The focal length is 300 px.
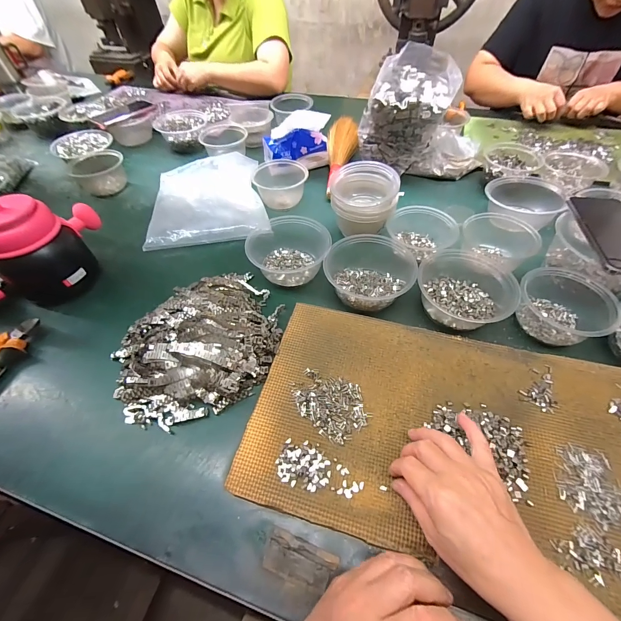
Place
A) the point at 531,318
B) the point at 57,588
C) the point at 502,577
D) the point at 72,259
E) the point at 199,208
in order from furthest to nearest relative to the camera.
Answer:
1. the point at 57,588
2. the point at 199,208
3. the point at 72,259
4. the point at 531,318
5. the point at 502,577

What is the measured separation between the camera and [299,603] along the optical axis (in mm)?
267

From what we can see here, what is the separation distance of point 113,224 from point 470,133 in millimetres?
877

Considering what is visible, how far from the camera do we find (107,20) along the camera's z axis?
1082 millimetres

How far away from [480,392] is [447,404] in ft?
0.164

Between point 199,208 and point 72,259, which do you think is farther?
point 199,208

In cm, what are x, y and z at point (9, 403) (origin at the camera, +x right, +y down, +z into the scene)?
(-38.6, 12.0, 38.6)

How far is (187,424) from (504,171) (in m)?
0.745

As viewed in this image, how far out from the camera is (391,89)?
1.946 ft

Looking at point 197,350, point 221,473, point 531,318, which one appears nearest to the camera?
point 221,473

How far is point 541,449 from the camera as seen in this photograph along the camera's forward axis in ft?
1.094

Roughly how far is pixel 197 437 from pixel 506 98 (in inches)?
42.68

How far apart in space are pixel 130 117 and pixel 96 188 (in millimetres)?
312

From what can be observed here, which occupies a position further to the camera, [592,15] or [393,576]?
[592,15]

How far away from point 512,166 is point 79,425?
897mm

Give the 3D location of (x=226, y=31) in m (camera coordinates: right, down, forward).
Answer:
(-0.271, -0.899, 0.967)

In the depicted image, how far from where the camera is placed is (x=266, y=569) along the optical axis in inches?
11.11

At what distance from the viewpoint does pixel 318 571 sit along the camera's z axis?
278 mm

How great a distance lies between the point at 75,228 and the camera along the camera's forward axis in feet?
1.587

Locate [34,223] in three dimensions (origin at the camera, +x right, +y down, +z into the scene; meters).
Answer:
(-0.389, -0.122, 0.424)

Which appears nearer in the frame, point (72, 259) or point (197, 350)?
point (197, 350)

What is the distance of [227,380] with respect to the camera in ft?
1.221

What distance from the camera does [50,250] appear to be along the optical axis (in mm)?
449
